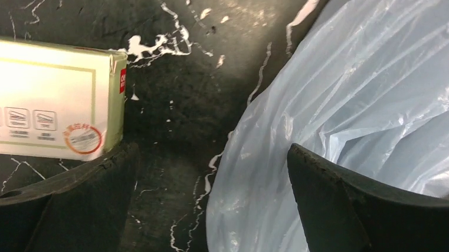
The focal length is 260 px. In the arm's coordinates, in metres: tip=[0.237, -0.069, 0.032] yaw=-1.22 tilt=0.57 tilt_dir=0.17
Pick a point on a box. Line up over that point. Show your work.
Box: pixel (48, 86)
Where the gripper would land: (209, 135)
Offset right in the picture ≈ -0.077 m
Offset up in the picture ≈ 0.041 m
Picture right, in the arm's axes = (cos(yaw), sin(yaw)) = (cos(-1.22), sin(-1.22)) = (0.344, -0.939)
Picture up, in the arm's axes = (-sin(yaw), cos(yaw)) = (0.939, 0.344)
Move = offset right * picture right + offset up * picture up = -0.077 * (0.344, -0.939) + 0.041 * (0.939, 0.344) = (0.012, 0.086) m
New position = tip + move = (0.237, -0.069) + (0.012, 0.086) = (0.249, 0.017) m
Length of the move = sqrt(0.012^2 + 0.086^2) = 0.087 m
Lined up before the move (within 0.02 m)? 0.087 >= 0.02, so no
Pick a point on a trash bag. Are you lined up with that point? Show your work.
Trash bag: pixel (364, 99)
Where the gripper would land: (209, 135)
Offset right in the picture ≈ 0.098 m
Offset up in the picture ≈ 0.025 m
Picture right, in the arm's axes = (cos(yaw), sin(yaw)) = (cos(-1.22), sin(-1.22)) = (0.344, -0.939)
Picture up, in the arm's axes = (-sin(yaw), cos(yaw)) = (0.939, 0.344)
Move = offset right * picture right + offset up * picture up = 0.098 * (0.344, -0.939) + 0.025 * (0.939, 0.344) = (0.057, -0.083) m
New position = tip + move = (0.237, -0.069) + (0.057, -0.083) = (0.294, -0.152) m
Length of the move = sqrt(0.057^2 + (-0.083)^2) = 0.101 m
Lined up (within 0.02 m)? 0.101 >= 0.02, so no
